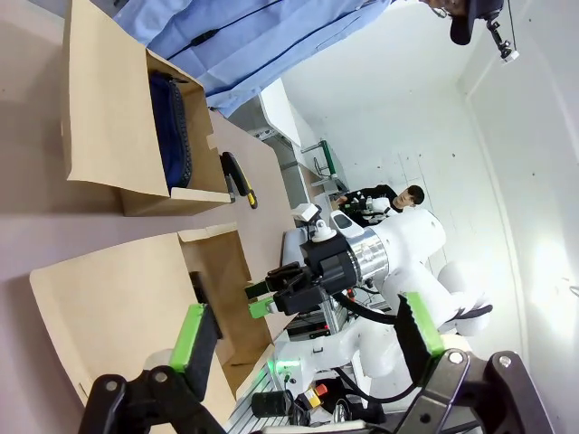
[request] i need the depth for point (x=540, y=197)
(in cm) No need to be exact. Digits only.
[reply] 234
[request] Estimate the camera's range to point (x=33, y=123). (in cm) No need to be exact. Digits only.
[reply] 29
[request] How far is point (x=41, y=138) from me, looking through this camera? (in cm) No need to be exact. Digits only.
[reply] 30
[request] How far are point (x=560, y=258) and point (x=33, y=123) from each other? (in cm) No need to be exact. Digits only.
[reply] 332
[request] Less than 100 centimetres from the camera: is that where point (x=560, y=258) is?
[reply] No
